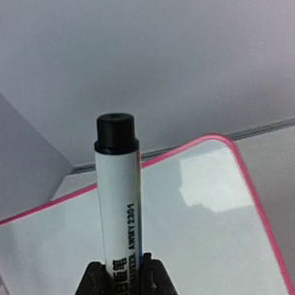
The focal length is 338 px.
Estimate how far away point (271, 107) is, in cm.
63.1
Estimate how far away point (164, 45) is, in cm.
64.1
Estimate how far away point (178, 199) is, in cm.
32.2
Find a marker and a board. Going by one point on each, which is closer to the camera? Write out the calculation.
Marker: at (117, 193), depth ~ 8.0 cm
Board: at (208, 263), depth ~ 30.6 cm
Comparison: 8.0 < 30.6
Closer to the camera: marker
